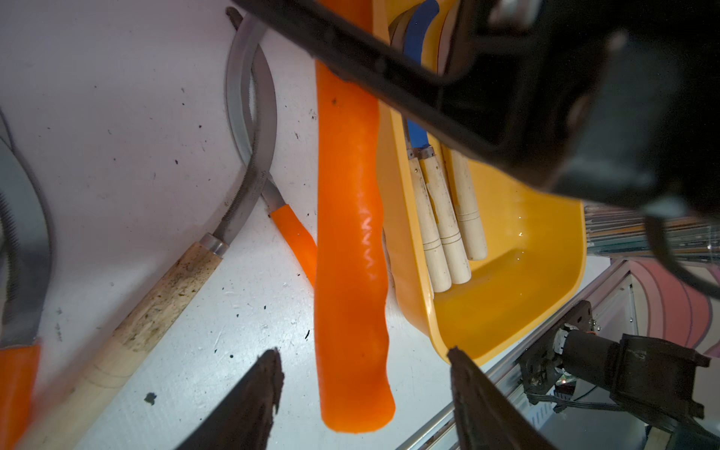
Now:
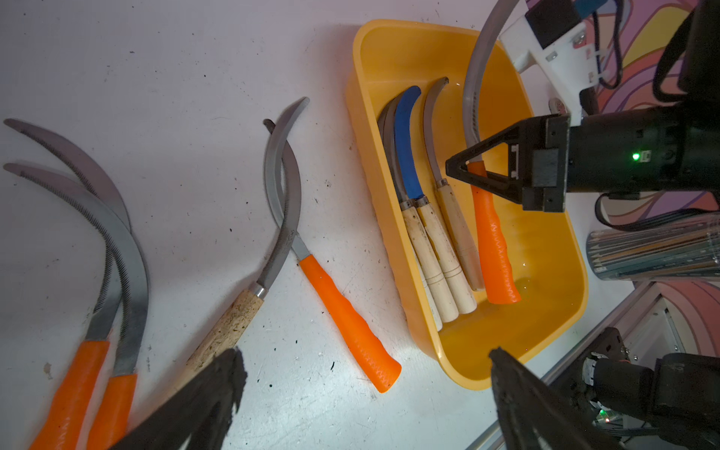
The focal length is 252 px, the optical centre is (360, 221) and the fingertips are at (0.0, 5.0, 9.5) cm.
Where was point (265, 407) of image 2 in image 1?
[224, 380]
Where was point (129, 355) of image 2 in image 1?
[24, 321]
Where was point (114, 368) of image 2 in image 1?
[4, 337]
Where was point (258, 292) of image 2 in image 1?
[214, 247]
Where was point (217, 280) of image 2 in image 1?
[157, 228]
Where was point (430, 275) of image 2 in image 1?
[427, 240]
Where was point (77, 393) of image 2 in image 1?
out of view
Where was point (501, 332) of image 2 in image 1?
[492, 305]
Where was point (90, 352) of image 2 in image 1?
out of view
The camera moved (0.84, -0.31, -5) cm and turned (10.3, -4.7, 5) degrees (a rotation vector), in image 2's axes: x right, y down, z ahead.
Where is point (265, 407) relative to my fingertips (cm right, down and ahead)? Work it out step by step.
In image 1: (224, 380)
Lens distortion: small
Without the rotation = (224, 380) rotated by (-10.3, 4.7, -5) degrees = (250, 456)
Disparity in y = 456 − 407 = 49 px
Pixels from centre = 456 − 221 = 235 px
Depth = (focal length × move down − pixels from centre × move ahead) ÷ disparity = (252 × (-0.31) − 235 × (-5)) ÷ 49 = (-78.12 − (-1175)) ÷ 49 = 1096.88 ÷ 49 = 22.4 cm
Right of the camera ≈ -8.5 cm
Down from the camera ≈ 15.5 cm
From the fingertips = (right, down, depth) − fingertips = (-8.5, 15.5, 22.4) − (0.0, 5.0, 9.5) = (-8.5, 10.5, 12.9) cm
Between the fingers? no
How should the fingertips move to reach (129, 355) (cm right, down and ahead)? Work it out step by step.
In image 1: (24, 321)
Lens distortion: small
Without the rotation = (24, 321) rotated by (-10.3, 4.7, -5) degrees = (59, 394)
Disparity in x = 59 − 129 = -70 px
Pixels from centre = 59 − 360 = -301 px
Depth = (focal length × move right − pixels from centre × move ahead) ÷ disparity = (252 × 0.84 − (-301) × (-5)) ÷ (-70) = (211.68 − 1505) ÷ (-70) = -1293.32 ÷ (-70) = 18.5 cm
Right of the camera ≈ -17.1 cm
Down from the camera ≈ 9.2 cm
From the fingertips = (right, down, depth) − fingertips = (-17.1, 9.2, 18.5) − (0.0, 5.0, 9.5) = (-17.1, 4.2, 9.0) cm
Between the fingers? no
